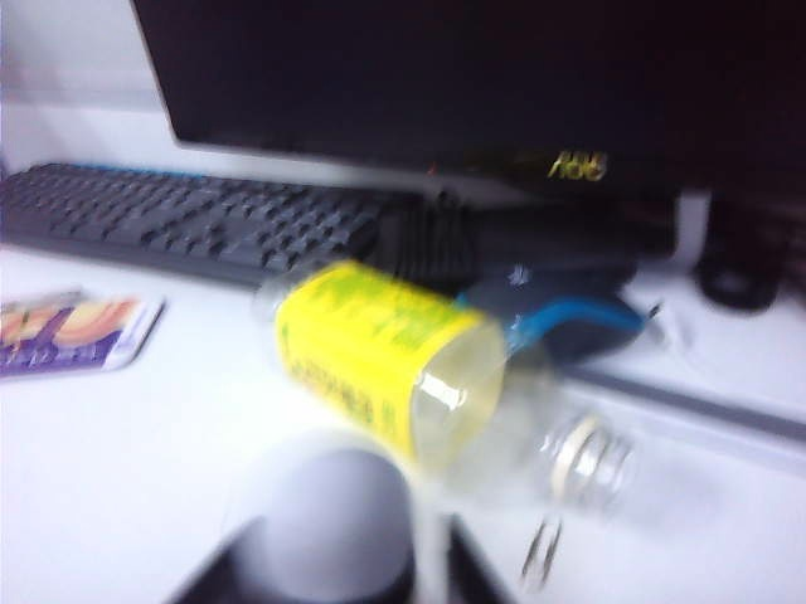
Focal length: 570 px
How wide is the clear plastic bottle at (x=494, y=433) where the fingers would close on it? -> 0.073 metres wide.
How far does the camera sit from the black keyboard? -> Approximately 0.387 metres.
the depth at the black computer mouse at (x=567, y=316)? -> I'd estimate 0.253 metres.
